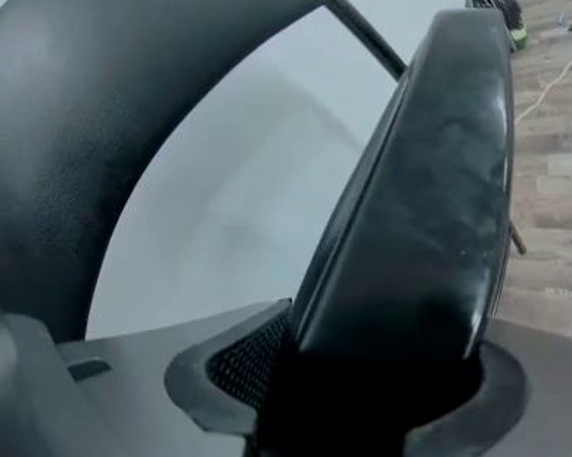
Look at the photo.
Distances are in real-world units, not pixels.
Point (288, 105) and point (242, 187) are 14.8 centimeters apart.
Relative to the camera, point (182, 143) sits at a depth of 28.0 centimeters.
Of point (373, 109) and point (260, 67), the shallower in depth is point (260, 67).
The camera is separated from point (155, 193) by 28.0 centimeters.
